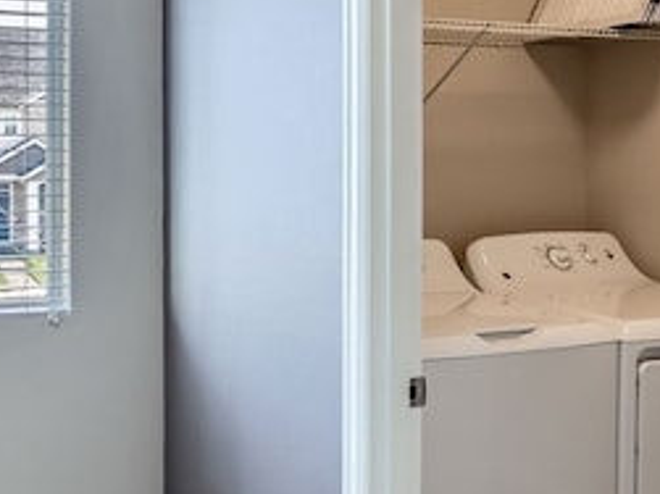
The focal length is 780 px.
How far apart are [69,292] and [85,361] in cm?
23

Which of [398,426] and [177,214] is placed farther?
[177,214]

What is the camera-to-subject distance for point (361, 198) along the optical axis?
5.07 feet

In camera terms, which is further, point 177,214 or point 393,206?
point 177,214

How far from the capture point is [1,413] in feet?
7.45

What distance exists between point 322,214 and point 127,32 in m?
1.07

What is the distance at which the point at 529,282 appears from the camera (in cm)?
271

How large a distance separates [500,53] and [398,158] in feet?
5.07

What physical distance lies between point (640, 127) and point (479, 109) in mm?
537

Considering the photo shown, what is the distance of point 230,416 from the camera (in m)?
2.10

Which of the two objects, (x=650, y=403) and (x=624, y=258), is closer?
(x=650, y=403)

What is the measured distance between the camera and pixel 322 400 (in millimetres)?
1715

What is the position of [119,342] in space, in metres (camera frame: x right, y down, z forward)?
(-0.67, 0.31, 2.44)

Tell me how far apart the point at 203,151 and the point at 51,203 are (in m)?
0.52

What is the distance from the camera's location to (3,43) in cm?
213

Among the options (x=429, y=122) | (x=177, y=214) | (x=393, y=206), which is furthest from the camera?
(x=429, y=122)

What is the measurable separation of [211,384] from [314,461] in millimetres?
524

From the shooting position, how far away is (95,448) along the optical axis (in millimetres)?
2435

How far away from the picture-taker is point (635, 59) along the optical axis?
301 centimetres

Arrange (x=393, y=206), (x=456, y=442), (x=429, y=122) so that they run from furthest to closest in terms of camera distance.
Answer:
(x=429, y=122)
(x=456, y=442)
(x=393, y=206)

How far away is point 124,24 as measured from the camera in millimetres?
2323

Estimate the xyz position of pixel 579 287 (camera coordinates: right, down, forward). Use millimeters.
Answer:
(749, 112, 2808)

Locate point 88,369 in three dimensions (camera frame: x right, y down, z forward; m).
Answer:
(-0.76, 0.39, 2.40)
